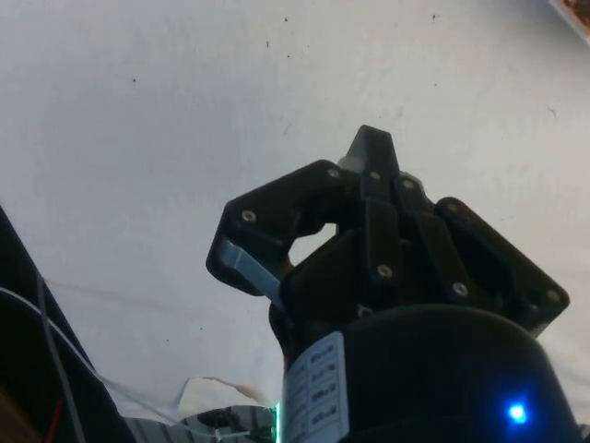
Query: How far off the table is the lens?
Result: 40.5 centimeters.
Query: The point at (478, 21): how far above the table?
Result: 0.0 centimeters.
